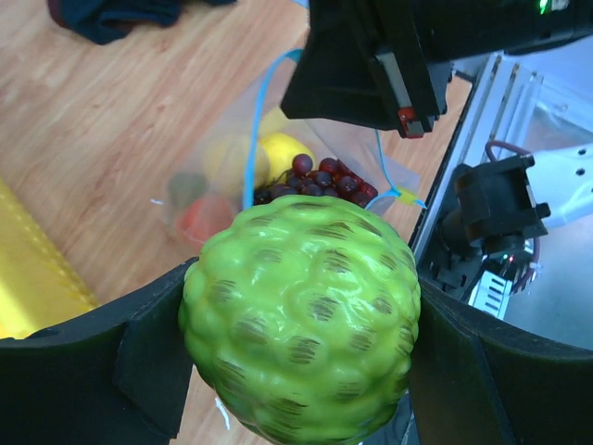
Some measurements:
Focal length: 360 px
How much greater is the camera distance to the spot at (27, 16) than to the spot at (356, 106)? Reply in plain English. The spot at (27, 16) sits deeper in the scene than the spot at (356, 106), by 12.2 inches.
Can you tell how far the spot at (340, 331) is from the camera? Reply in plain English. The spot at (340, 331) appears at a camera distance of 3.2 inches.
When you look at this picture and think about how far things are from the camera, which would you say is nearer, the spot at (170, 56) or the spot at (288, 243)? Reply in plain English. The spot at (170, 56) and the spot at (288, 243) differ in depth, and the closer of them is the spot at (288, 243).
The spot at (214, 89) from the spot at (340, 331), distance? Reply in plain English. Straight-line distance, the spot at (214, 89) to the spot at (340, 331): 19.1 inches.
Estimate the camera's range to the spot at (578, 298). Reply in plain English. The distance from the camera to the spot at (578, 298) is 17.9 inches.
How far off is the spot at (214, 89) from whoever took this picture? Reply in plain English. From the viewpoint of this photo, the spot at (214, 89) is 19.6 inches away.
